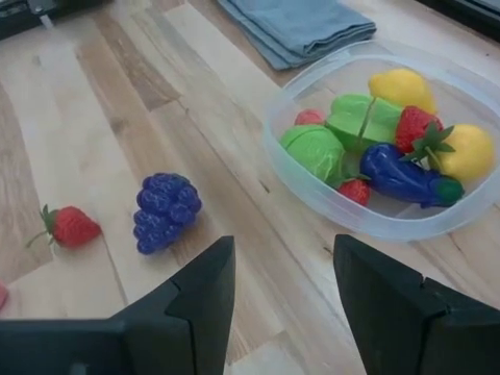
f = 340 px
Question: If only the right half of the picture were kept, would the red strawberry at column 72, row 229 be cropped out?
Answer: Yes.

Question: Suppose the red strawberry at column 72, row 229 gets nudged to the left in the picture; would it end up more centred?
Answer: No.

